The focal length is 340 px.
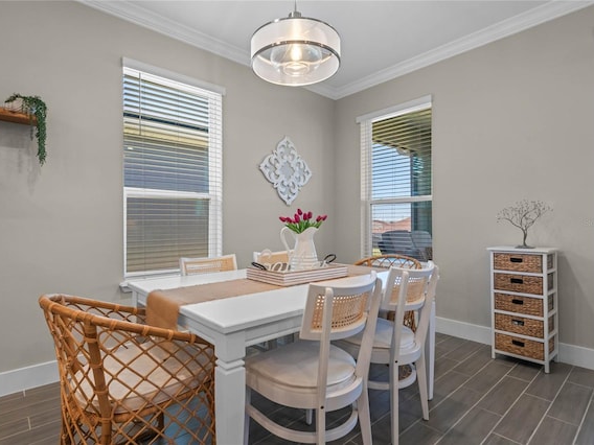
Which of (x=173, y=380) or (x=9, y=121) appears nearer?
(x=173, y=380)

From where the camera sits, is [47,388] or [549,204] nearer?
[47,388]

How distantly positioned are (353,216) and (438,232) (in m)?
1.09

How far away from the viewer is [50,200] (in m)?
2.37

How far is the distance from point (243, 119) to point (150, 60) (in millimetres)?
1017

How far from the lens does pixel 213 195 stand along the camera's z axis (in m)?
3.34

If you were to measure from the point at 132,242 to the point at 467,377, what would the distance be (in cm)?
282

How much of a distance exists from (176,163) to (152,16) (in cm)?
123

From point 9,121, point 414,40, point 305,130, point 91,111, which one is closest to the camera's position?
point 9,121

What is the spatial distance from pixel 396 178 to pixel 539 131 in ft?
4.59

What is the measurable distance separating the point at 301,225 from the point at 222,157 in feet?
5.37

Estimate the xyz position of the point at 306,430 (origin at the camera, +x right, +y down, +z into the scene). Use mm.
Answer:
(52, 1131, 1836)

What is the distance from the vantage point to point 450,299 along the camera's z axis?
3.46m

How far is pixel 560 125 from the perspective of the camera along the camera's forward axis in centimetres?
280

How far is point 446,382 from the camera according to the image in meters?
2.41

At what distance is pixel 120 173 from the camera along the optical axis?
8.91ft

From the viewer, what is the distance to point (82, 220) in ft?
8.25

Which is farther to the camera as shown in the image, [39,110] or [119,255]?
[119,255]

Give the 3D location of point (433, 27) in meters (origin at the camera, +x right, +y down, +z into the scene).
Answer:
(1.24, -1.77, 3.11)

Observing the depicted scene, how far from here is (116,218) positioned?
269 cm

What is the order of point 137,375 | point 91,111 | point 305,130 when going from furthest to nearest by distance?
point 305,130
point 91,111
point 137,375

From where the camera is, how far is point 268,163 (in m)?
3.74

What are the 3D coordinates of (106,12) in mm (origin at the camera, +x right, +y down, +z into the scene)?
(-1510, -1666, 2623)
